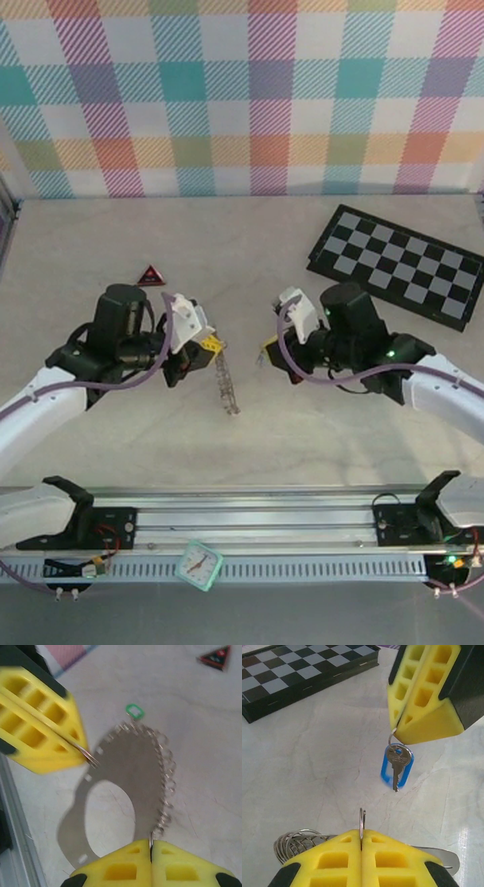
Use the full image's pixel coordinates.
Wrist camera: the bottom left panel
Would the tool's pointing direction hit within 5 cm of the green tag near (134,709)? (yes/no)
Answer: Yes
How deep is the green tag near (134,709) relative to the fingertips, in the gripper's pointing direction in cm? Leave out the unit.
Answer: 34.3
